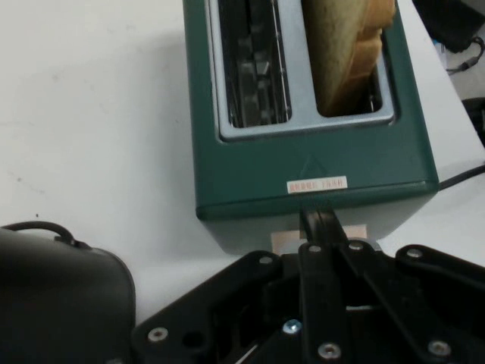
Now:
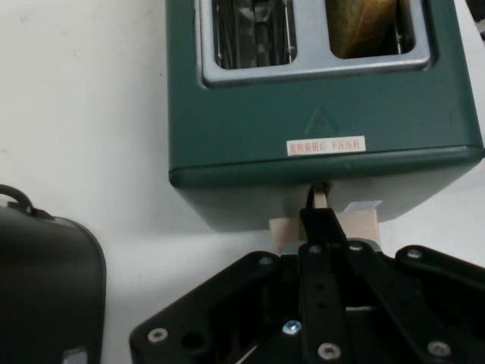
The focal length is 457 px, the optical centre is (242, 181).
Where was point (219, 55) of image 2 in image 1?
[231, 116]
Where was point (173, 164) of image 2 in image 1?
[200, 202]
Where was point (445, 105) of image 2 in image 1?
[407, 150]
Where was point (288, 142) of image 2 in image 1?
[287, 182]
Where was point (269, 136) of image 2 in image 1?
[273, 178]
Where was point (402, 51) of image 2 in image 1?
[374, 109]
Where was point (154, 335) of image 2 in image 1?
on the gripper
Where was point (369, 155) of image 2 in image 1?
[350, 191]
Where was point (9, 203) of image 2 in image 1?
[55, 237]
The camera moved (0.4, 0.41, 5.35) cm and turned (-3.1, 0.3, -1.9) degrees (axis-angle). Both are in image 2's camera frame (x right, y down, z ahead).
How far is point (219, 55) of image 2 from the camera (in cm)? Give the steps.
Match in image 1: (231, 116)
Lens distortion: small
With the camera's turn undone = (231, 116) rotated by (3.1, -0.3, 1.9) degrees = (231, 90)
Shift in y = 90 - 55 = 35 px
Pixels from centre = 90 - 181 = -91 px
Depth = (focal length × move down - pixels from centre × move ahead) / shift = (457 × 0.41 - (-91) × 5.35) / 35 = (187.37 - (-486.85)) / 35 = 674.22 / 35 = 19.3 cm
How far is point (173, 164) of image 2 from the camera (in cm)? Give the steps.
Match in image 1: (200, 202)
Lens distortion: small
With the camera's turn undone = (200, 202) rotated by (3.1, -0.3, 1.9) degrees = (197, 176)
Shift in x = 197 - 173 = 24 px
Pixels from centre = 197 - 242 = -45 px
Depth = (focal length × move right - pixels from centre × move ahead) / shift = (457 × 0.4 - (-45) × 5.35) / 24 = (182.8 - (-240.75)) / 24 = 423.55 / 24 = 17.6 cm
